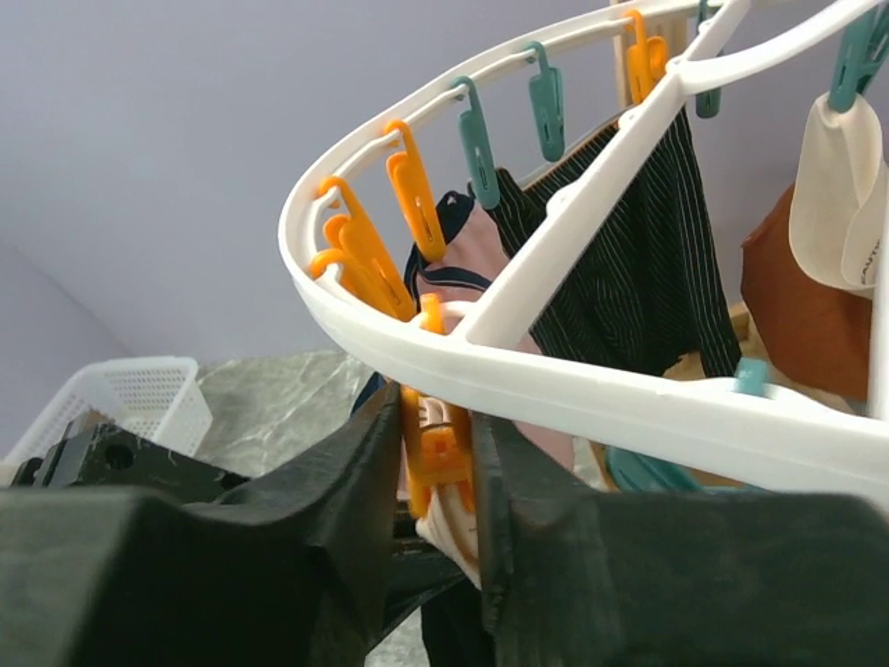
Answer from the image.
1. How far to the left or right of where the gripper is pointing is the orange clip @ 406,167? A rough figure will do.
Left: 19 mm
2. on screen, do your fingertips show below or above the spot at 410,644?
Above
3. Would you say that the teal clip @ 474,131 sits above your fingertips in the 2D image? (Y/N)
Y
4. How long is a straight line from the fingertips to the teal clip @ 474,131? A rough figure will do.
~183 mm
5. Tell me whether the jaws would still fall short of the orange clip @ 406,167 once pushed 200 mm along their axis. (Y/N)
N
